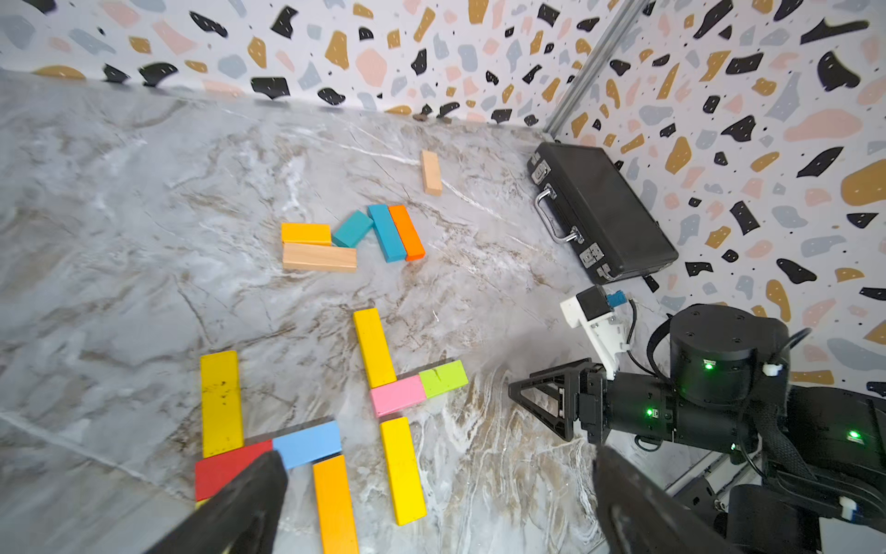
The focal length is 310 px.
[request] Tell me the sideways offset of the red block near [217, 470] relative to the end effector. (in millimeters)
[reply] left 192 millimetres
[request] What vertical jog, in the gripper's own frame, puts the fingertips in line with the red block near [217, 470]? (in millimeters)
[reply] down 166 millimetres
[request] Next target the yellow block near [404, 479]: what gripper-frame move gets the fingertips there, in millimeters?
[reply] left 33 millimetres, down 217 millimetres, forward 137 millimetres
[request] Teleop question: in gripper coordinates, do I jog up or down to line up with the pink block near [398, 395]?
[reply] down
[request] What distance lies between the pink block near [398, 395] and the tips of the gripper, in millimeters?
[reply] 268 millimetres
